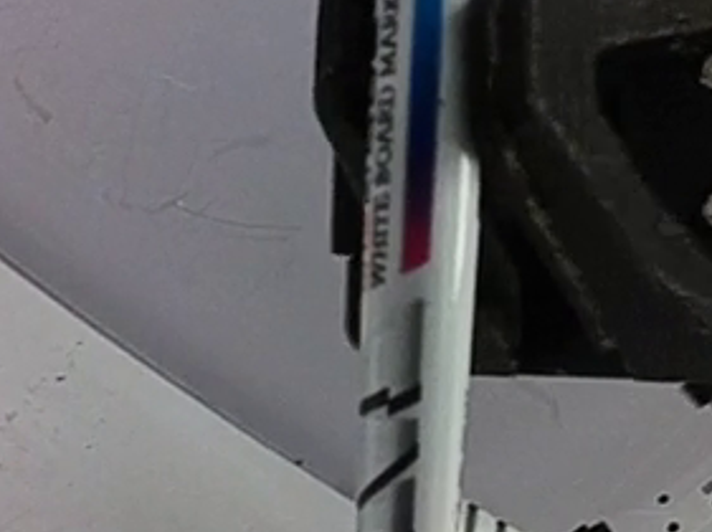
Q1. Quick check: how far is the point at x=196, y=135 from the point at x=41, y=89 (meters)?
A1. 0.132 m.

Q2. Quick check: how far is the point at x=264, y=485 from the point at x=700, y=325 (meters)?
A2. 0.530 m.

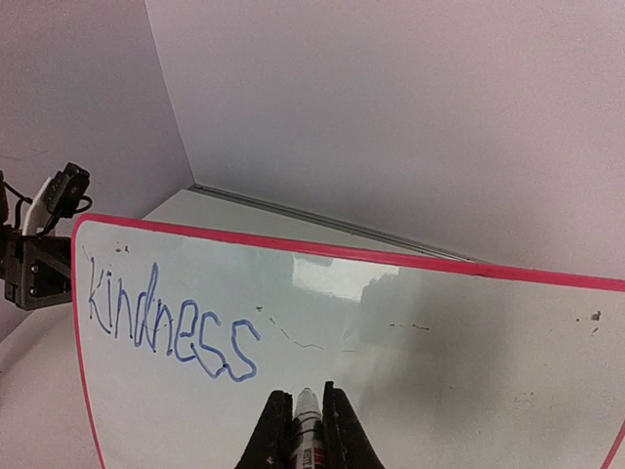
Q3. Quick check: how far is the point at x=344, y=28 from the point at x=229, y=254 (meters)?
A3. 0.400 m.

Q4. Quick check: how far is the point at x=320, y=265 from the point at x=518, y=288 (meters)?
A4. 0.107 m.

